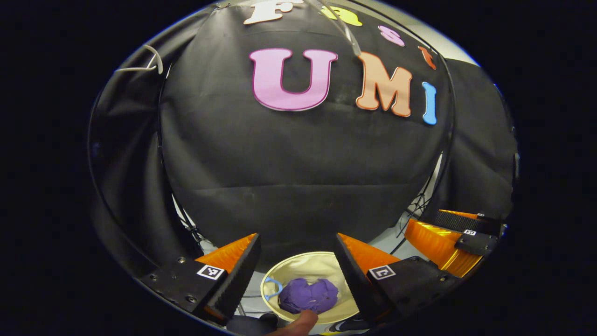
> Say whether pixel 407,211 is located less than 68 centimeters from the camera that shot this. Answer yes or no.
No
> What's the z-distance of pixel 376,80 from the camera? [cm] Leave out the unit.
39.1
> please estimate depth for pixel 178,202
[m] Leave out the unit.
0.488
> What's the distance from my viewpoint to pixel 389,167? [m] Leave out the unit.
0.568
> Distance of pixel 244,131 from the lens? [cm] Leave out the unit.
45.0
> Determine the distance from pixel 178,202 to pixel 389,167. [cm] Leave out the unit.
95.5
